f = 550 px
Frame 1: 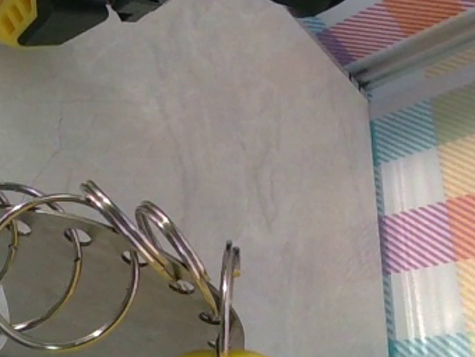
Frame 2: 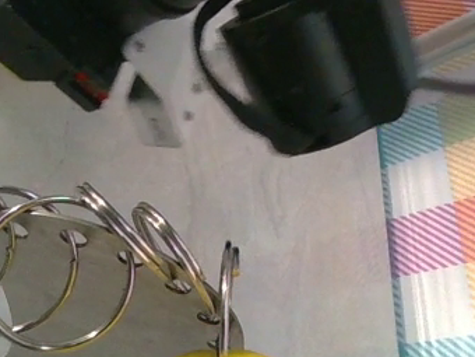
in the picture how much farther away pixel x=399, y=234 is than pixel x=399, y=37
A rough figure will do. About 0.56 m.
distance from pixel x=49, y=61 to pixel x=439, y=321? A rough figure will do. About 0.59 m.
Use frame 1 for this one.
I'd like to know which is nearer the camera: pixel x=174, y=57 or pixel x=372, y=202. Pixel x=174, y=57.
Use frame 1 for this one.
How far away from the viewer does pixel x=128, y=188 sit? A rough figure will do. About 0.39 m.
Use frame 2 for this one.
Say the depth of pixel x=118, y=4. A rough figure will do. About 0.23 m.
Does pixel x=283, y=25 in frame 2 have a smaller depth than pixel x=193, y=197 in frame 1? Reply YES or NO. YES.
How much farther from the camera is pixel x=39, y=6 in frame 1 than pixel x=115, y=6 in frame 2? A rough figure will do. 0.04 m.
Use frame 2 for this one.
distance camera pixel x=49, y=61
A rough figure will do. About 0.24 m.
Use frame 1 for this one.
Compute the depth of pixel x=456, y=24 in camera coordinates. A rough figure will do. About 0.82 m.
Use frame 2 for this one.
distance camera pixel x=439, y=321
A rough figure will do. About 0.67 m.
